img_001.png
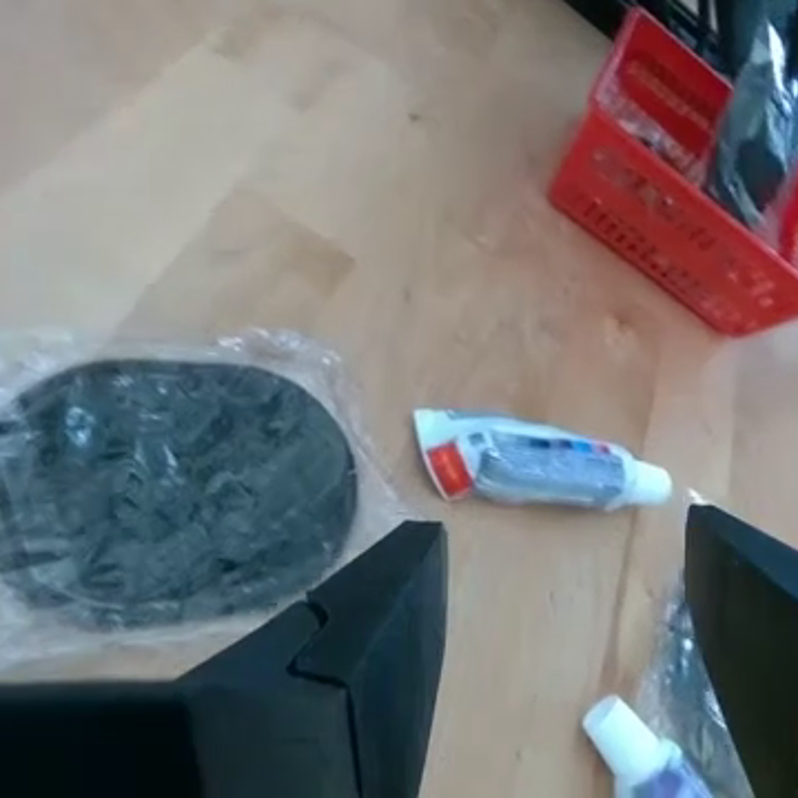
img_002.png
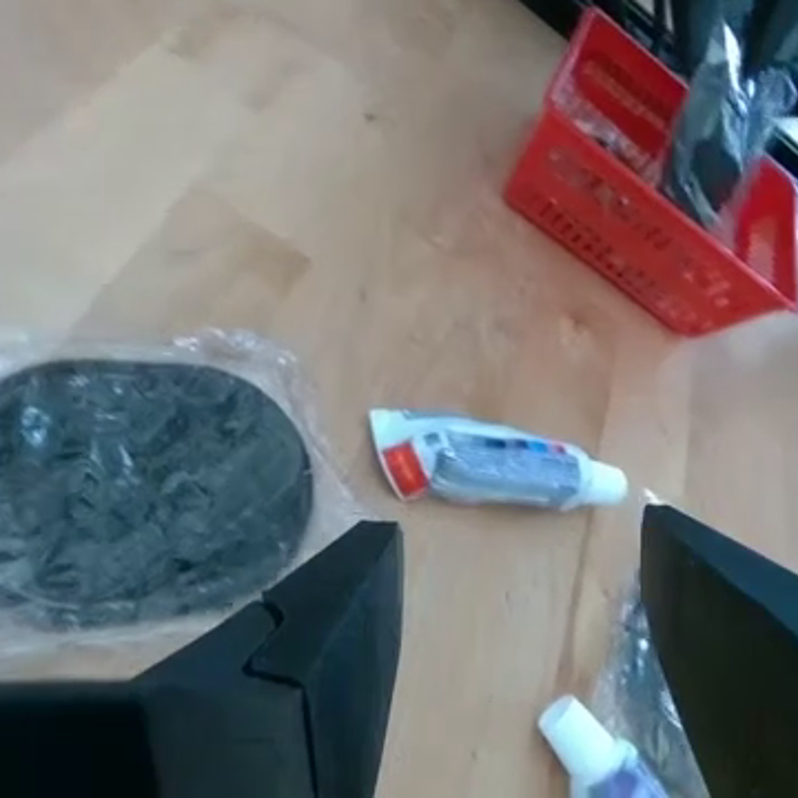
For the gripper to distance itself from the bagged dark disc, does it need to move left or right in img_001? Right
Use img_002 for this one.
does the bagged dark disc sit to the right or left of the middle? Left
